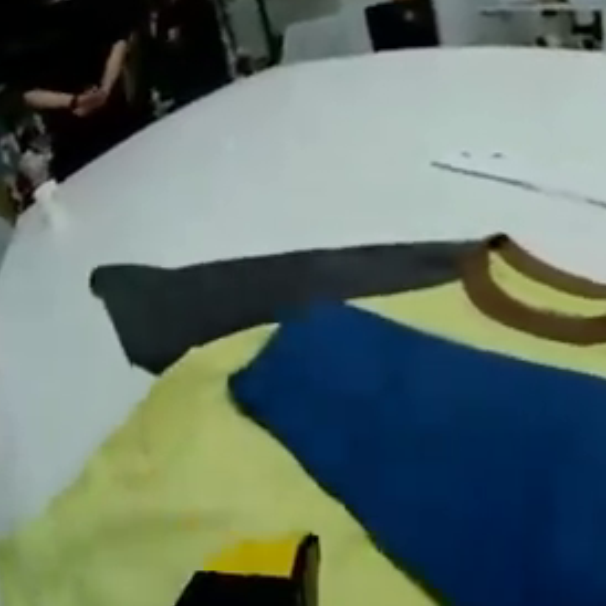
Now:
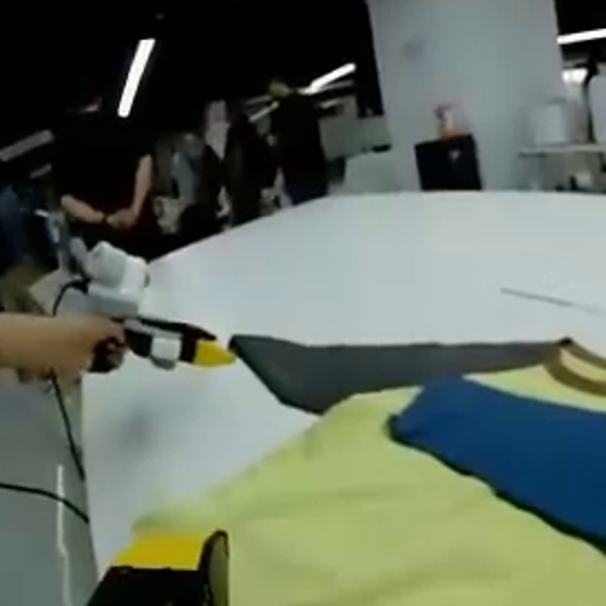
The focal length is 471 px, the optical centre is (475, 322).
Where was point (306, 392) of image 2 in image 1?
[151, 342]
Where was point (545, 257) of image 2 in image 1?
[490, 120]
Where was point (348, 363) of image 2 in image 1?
[205, 291]
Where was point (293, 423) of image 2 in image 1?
[135, 392]
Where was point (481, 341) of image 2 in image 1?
[379, 243]
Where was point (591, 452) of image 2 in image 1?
[523, 467]
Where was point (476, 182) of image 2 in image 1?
[431, 42]
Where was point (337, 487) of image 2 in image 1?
[161, 503]
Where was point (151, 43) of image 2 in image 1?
out of view
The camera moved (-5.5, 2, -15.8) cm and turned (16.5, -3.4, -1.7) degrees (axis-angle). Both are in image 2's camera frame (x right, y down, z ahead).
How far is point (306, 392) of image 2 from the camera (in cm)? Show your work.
In image 1: (151, 342)
Lens distortion: too large to triangulate
Estimated depth: about 46.5 cm
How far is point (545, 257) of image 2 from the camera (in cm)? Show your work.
In image 1: (490, 120)
Lens distortion: too large to triangulate
Estimated depth: about 74.8 cm
